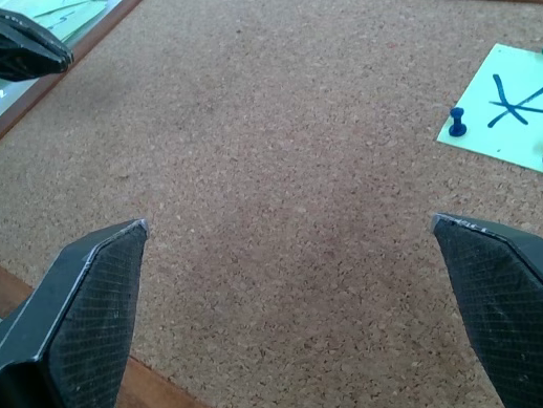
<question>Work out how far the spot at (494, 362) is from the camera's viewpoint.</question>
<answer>Its depth is about 8.0 cm.</answer>
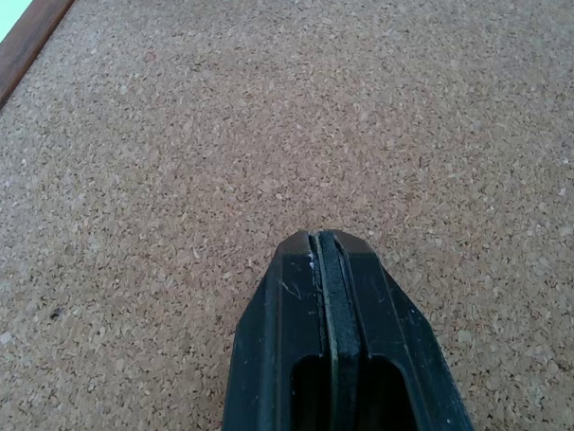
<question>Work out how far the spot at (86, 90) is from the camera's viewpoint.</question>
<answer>Its depth is about 14.6 cm.</answer>
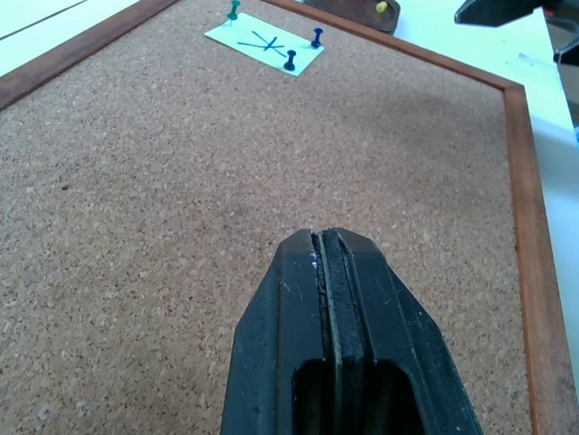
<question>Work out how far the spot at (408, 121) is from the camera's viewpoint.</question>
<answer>Its depth is about 25.5 cm.</answer>
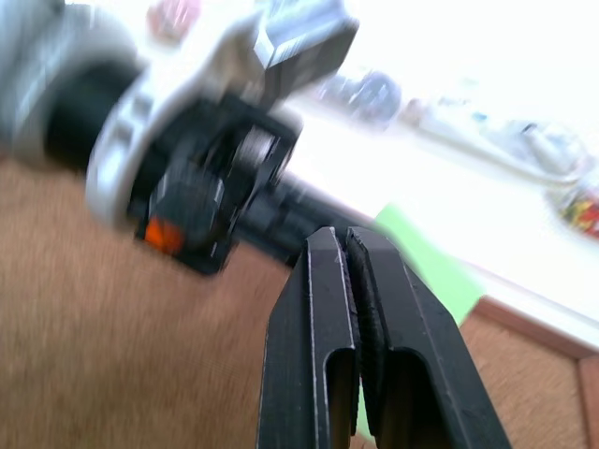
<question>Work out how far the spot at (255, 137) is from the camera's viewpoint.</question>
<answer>Its depth is about 11.9 cm.</answer>
